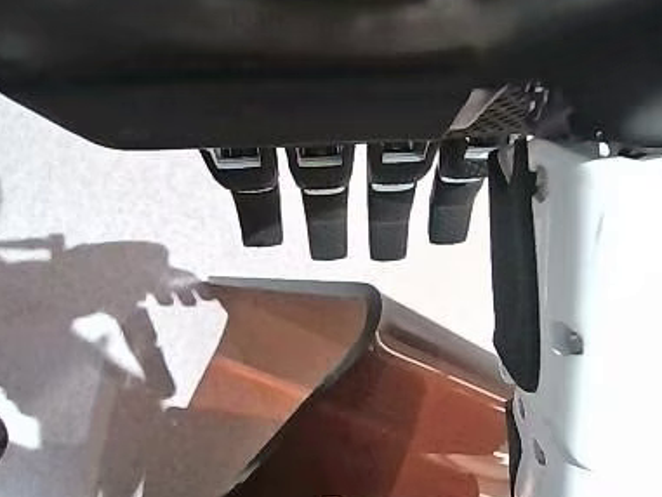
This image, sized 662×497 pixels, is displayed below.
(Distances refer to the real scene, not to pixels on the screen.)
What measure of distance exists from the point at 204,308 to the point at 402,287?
0.745 feet

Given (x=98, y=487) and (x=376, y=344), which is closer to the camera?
(x=376, y=344)

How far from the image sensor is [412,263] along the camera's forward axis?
0.635m

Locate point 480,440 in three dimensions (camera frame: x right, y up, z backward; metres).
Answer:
(0.099, -0.126, -0.352)

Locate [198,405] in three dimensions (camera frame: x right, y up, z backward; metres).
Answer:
(-0.115, -0.139, -0.489)

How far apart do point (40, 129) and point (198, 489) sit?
32.6cm

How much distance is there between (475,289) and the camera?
2.220ft

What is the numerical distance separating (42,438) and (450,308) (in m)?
0.434

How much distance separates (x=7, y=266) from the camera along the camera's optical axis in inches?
17.35

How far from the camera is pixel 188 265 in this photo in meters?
0.510

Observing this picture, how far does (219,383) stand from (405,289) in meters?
0.236

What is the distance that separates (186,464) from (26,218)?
0.239 meters

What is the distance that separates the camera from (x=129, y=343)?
1.547 ft

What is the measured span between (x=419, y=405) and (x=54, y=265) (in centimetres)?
31.8

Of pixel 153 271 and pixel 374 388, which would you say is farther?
pixel 153 271

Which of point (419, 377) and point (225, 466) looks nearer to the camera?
point (419, 377)

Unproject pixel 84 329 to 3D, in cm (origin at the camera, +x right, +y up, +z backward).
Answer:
(-19.7, -6.6, -45.7)

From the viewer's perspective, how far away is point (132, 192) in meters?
0.497

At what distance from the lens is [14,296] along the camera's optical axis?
0.438 metres

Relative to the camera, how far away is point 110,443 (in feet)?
1.473

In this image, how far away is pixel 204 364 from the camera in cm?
49.8
